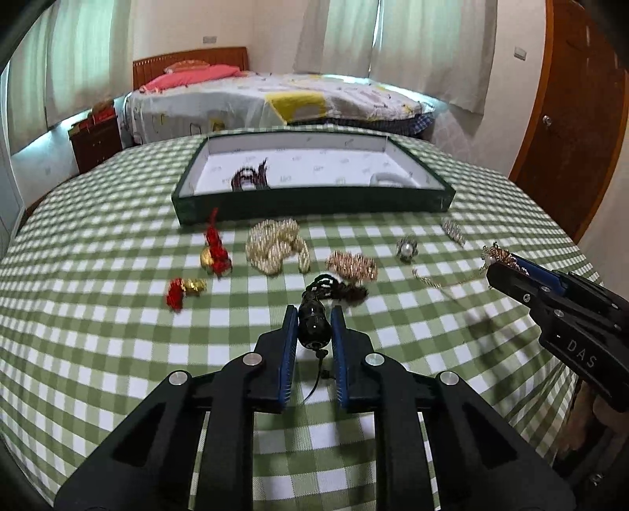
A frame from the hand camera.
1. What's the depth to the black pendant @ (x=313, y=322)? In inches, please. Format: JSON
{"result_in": 5}
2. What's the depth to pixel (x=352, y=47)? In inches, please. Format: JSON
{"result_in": 53}
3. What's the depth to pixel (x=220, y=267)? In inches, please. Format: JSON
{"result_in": 7}
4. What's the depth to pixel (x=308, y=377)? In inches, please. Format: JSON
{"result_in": 5}
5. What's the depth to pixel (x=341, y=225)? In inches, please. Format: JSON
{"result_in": 10}
